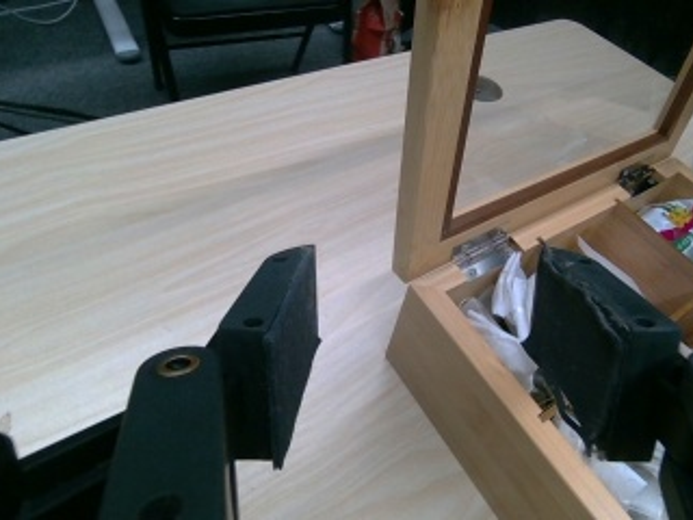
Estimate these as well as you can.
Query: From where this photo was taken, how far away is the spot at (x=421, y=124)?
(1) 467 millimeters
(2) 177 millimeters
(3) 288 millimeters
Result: (2) 177 millimeters
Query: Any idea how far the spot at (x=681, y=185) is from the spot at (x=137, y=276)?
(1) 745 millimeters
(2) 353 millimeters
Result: (2) 353 millimeters
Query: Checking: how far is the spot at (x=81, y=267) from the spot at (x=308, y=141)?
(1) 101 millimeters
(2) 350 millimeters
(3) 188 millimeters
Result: (3) 188 millimeters
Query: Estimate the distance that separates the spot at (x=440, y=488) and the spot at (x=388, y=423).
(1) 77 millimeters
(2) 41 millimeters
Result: (2) 41 millimeters
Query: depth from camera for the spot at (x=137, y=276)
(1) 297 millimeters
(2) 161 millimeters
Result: (1) 297 millimeters
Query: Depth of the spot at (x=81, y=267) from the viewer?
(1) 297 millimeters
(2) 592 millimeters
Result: (1) 297 millimeters
